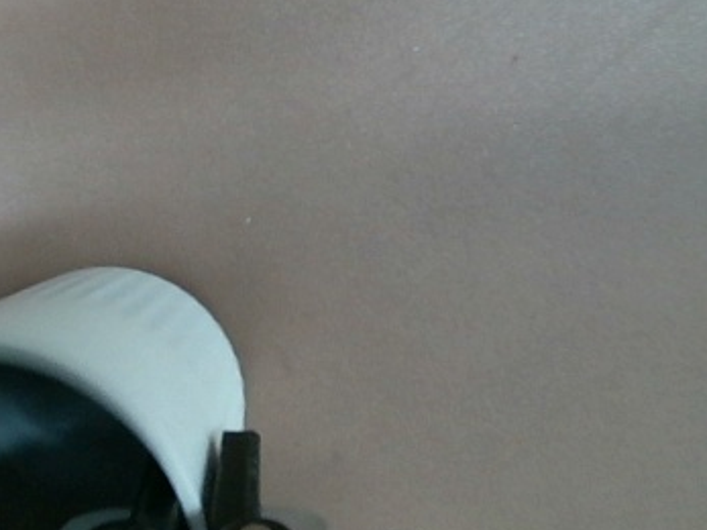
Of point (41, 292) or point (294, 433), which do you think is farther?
point (294, 433)

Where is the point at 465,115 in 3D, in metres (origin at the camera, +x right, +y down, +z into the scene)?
(0.031, -0.043, 0.224)

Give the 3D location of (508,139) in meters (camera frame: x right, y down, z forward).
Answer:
(0.043, -0.036, 0.227)

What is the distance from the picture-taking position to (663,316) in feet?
0.78

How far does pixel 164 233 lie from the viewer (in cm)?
22.2

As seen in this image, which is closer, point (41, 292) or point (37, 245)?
point (41, 292)

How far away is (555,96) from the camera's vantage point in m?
0.23

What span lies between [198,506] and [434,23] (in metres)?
0.15

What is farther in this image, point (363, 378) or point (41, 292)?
point (363, 378)

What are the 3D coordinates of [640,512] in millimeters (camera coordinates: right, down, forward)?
(82, 71, 246)

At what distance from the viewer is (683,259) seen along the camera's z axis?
236 millimetres

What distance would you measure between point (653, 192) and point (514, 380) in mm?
66

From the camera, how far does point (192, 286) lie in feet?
0.74

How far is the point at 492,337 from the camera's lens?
235 millimetres

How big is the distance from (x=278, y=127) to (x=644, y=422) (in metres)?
0.14

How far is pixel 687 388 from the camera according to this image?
241 millimetres

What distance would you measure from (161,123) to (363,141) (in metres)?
0.06

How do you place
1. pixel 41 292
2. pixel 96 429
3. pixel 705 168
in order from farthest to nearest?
pixel 705 168, pixel 96 429, pixel 41 292

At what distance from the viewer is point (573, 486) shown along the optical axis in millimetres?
244

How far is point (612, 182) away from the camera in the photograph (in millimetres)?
231

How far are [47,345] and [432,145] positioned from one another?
0.12 meters

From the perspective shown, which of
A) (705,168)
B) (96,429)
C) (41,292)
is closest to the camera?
(41,292)

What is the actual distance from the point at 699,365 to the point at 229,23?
0.17 m
